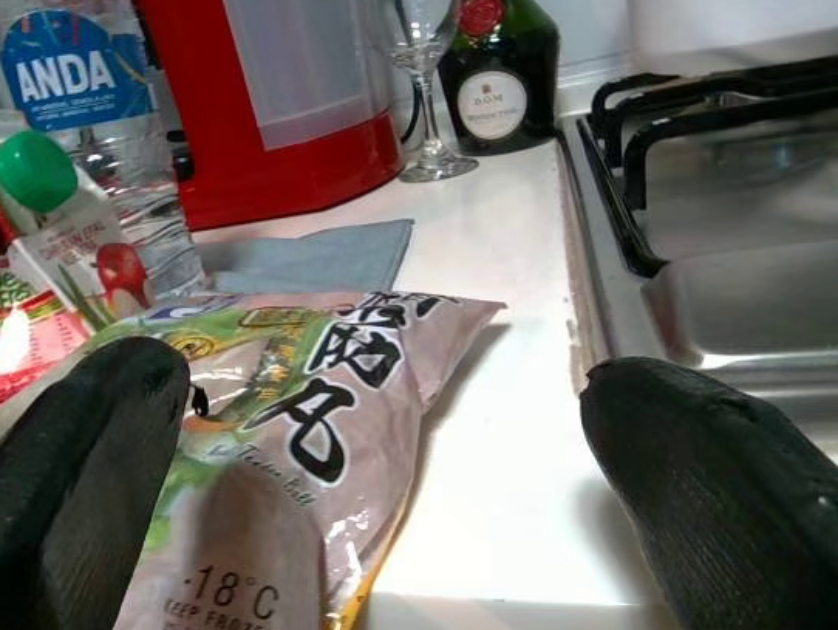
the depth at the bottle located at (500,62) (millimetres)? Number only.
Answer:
471
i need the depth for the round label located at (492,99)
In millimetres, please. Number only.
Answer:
483
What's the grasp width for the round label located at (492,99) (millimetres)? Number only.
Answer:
53
